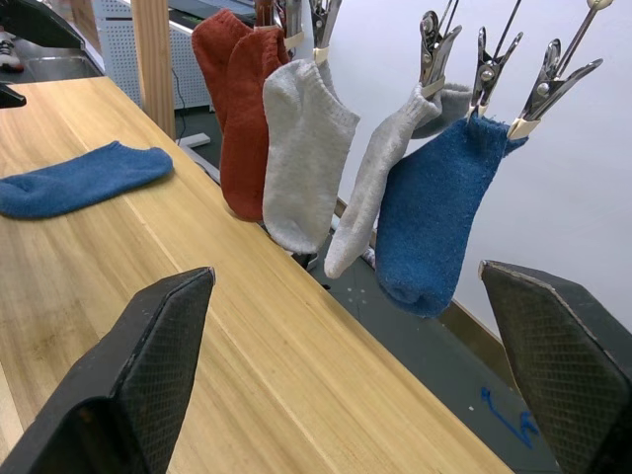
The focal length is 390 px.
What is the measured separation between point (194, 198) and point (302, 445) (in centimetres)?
29.8

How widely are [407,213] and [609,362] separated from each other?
24.8cm

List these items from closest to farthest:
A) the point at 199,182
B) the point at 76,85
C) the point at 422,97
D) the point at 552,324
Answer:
1. the point at 552,324
2. the point at 422,97
3. the point at 199,182
4. the point at 76,85

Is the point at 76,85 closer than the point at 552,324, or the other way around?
the point at 552,324

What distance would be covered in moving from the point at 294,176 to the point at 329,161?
41 mm

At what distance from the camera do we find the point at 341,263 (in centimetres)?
33.9

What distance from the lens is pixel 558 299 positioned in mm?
73

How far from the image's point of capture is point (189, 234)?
39.7 centimetres

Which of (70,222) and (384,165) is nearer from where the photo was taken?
(384,165)

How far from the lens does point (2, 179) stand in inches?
15.80

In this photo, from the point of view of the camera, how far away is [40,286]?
0.317 metres

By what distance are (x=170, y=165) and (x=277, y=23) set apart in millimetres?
228

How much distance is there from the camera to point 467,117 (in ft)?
0.865

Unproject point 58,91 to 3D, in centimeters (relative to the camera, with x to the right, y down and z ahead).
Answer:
(-40.8, -22.8, 60.1)

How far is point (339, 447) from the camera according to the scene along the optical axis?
0.852 feet

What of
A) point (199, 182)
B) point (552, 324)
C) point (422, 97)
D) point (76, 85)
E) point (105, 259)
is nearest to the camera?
point (552, 324)

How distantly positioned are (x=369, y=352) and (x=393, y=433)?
2.63 inches

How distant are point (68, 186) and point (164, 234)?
13.1cm

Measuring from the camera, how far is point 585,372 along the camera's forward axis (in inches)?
2.57

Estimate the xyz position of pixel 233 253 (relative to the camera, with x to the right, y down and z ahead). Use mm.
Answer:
(-84, 18, 388)

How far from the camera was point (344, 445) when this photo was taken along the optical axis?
262 mm

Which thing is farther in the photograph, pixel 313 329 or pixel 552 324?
pixel 313 329

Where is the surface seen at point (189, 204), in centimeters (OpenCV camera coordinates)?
(-14.5, -3.5, 43.7)
